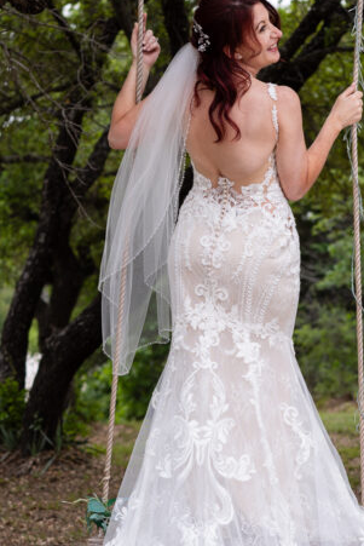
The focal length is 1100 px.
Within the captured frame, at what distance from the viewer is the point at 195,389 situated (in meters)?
3.65

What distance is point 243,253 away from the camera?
3726mm

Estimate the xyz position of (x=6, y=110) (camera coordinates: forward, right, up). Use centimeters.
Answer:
(983, -153, 140)

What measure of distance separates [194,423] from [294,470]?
1.25 ft

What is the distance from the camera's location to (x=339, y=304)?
1822 centimetres

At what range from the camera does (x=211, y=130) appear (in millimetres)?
3739

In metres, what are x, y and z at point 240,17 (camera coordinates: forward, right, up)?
(3.71, 0.19, 0.83)

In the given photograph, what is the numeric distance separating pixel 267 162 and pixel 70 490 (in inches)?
223

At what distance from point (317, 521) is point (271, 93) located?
1.43 meters

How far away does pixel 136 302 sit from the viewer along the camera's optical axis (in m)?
3.98

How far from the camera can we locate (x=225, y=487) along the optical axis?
352 centimetres

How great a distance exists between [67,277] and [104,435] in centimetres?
223

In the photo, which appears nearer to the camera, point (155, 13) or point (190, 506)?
point (190, 506)

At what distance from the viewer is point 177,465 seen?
357cm

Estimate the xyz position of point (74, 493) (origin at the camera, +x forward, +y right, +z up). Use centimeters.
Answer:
(877, -87, -177)

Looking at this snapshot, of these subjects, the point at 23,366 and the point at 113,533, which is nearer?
the point at 113,533

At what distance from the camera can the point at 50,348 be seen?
31.6 feet

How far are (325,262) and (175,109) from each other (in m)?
15.5

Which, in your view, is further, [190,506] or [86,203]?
[86,203]

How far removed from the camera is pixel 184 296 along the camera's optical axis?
149 inches

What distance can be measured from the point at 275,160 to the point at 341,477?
1.10m
